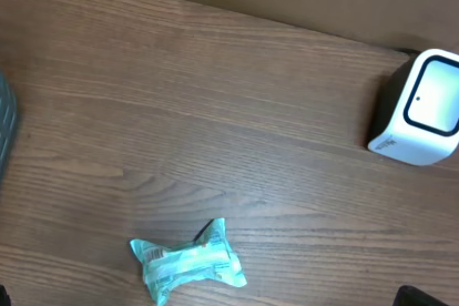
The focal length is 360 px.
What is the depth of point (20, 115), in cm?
46.2
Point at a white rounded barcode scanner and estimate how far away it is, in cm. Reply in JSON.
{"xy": [429, 94], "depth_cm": 42.3}
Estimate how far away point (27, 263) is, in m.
0.434
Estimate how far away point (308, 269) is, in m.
0.458
